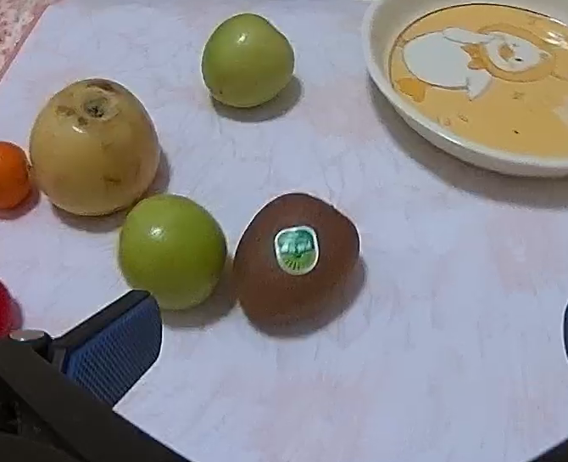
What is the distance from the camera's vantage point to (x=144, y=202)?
287 millimetres

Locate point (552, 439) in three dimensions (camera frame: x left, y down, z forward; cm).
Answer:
(-11.7, 9.7, 25.7)

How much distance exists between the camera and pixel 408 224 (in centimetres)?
33.0

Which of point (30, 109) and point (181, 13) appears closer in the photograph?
point (30, 109)

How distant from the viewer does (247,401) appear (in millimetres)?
279

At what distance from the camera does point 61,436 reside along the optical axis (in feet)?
0.23

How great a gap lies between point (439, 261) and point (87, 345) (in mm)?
237

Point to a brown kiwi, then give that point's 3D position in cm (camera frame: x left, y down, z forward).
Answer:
(297, 261), at (-0.6, 1.3, 27.6)

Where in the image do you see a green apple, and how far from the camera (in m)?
(171, 250), 0.277 m

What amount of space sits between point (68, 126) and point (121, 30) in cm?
16.7

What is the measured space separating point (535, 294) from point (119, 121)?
0.747ft

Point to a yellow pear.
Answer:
(93, 145)

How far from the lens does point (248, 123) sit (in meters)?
0.38

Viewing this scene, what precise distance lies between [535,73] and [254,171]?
198mm

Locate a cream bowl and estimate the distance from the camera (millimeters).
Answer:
[516, 67], 390 millimeters

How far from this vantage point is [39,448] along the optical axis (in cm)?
6.5

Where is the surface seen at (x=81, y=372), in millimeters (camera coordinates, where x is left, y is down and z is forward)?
(36, 25, 106)

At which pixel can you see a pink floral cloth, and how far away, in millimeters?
[476,329], 293 millimeters

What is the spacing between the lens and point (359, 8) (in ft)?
1.47

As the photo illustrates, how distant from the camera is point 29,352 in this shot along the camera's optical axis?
3.60 inches

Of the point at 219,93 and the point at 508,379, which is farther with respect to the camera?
the point at 219,93

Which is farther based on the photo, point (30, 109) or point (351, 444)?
point (30, 109)
